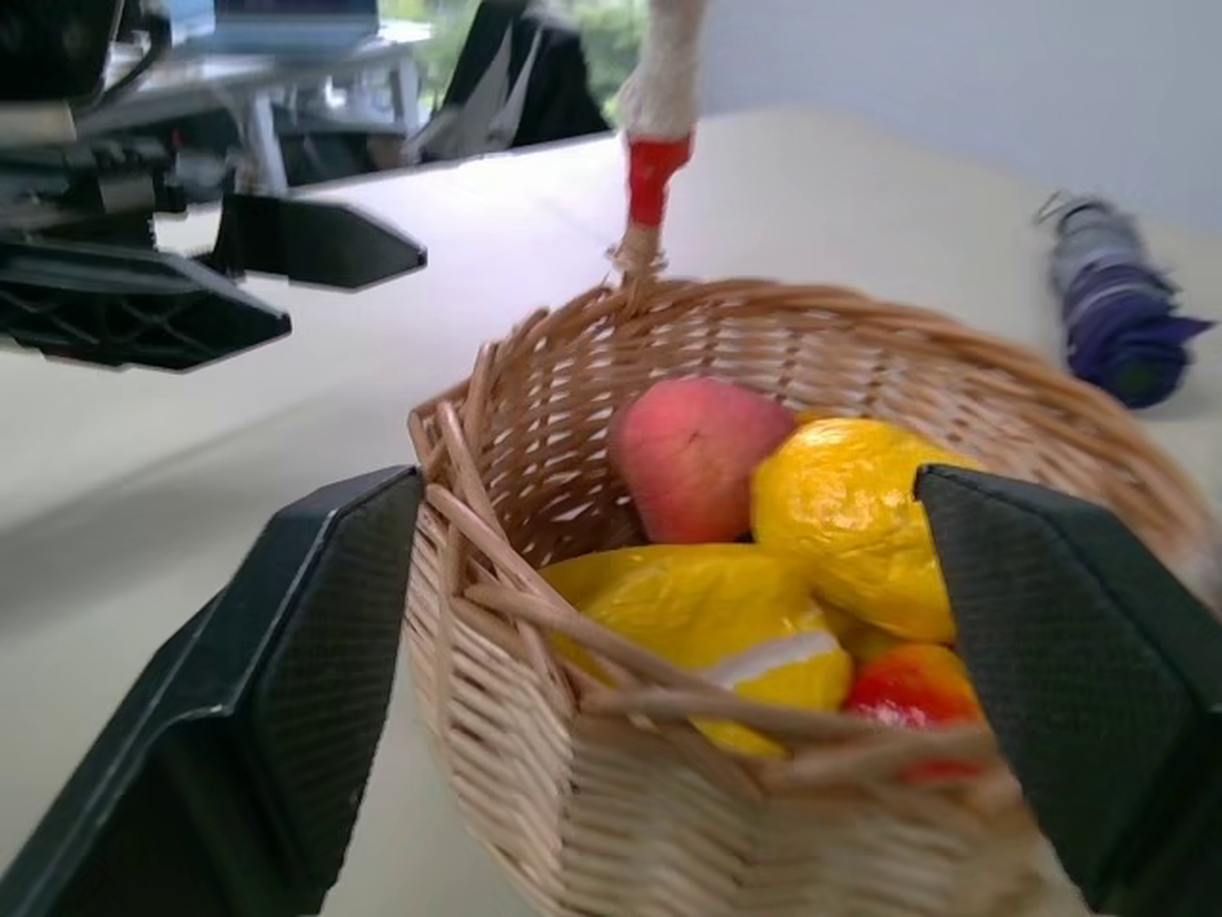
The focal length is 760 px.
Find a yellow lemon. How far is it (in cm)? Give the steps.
Position in the image: (837, 511)
Endpoints: (846, 610), (871, 420)
Apparent size = √((871 - 846)² + (610 - 420)²) = 192 px
Actual size ≈ 5.5 cm
Distance = focal length · actual size / apparent size = 760 · 5.5 / 192 = 21.8 cm
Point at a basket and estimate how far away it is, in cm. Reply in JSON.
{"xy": [587, 782], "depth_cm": 13.8}
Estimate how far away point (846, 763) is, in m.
0.12
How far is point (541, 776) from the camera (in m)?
0.15
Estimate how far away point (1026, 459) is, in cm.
22.7
